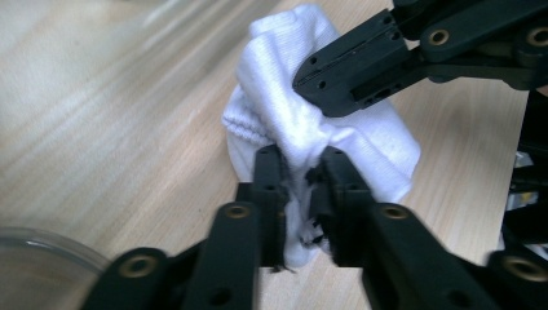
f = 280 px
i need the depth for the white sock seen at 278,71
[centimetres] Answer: 8.6 centimetres.
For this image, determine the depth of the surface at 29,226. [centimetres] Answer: 9.0 centimetres.
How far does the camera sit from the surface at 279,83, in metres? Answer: 0.086 metres.
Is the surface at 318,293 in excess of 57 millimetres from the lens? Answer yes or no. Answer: Yes.
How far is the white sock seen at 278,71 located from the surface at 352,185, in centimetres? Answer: 4.1 centimetres.
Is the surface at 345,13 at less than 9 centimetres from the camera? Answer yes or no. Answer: No.
